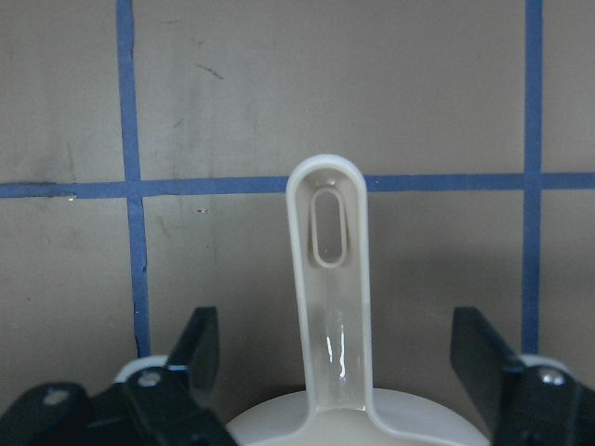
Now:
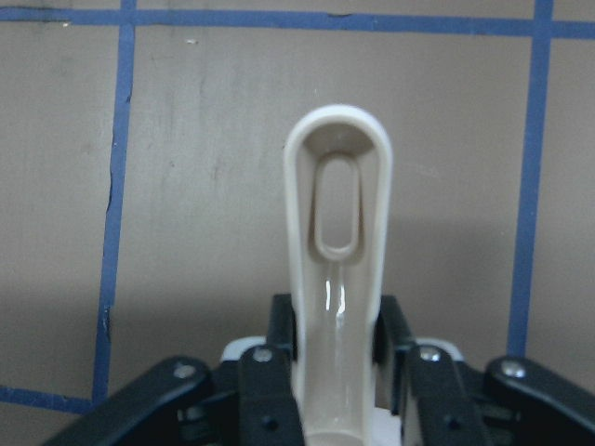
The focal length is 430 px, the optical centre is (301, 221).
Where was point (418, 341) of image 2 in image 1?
on the gripper
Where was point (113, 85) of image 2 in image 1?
[128, 256]
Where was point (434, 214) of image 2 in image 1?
hidden
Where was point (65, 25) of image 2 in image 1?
[71, 199]
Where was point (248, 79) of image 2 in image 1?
[261, 244]
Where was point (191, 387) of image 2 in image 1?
on the gripper
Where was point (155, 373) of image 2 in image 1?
on the gripper
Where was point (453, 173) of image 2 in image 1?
hidden
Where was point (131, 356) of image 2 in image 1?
out of view
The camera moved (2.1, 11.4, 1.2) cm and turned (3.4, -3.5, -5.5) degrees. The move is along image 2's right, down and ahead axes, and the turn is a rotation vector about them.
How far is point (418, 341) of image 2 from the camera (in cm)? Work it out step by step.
In image 1: it moves with the camera, so can't triangulate
Depth by eye ≈ 11.7 cm
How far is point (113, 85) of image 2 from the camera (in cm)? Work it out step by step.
In image 1: (128, 256)
Lens distortion: small
Without the rotation = (128, 256) rotated by (-3.4, 3.5, 5.5) degrees = (153, 265)
Parallax in y = 265 − 85 = 180 px
Pixels from centre = 265 − 221 = 44 px
Depth = (focal length × move down − pixels from centre × move ahead) ÷ parallax = (430 × 11.4 − 44 × 1.2) ÷ 180 = (4902 − 52.8) ÷ 180 = 4849.2 ÷ 180 = 26.9 cm
